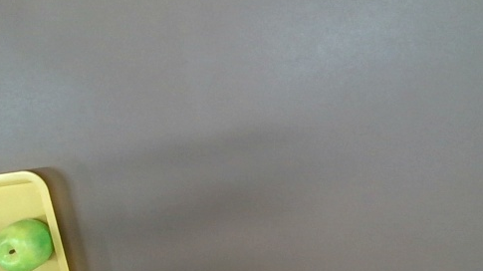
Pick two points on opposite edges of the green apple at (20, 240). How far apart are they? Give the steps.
Actual span ≈ 7.7 cm
Endpoints: (12, 224), (34, 268)
Span in the image = √((34 − 12)² + (268 − 224)²) = 49 px
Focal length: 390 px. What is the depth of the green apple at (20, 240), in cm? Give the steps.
Distance from the camera = focal length × actual span ÷ span in the image = 390 × 7.7 ÷ 49 = 61.3 cm
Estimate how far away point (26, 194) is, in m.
0.631
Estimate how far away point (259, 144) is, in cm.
58.9
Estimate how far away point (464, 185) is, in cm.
57.7
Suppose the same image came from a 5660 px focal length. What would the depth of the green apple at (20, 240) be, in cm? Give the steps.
Distance from the camera = focal length × actual span ÷ span in the image = 5660 × 7.7 ÷ 49 = 889.4 cm
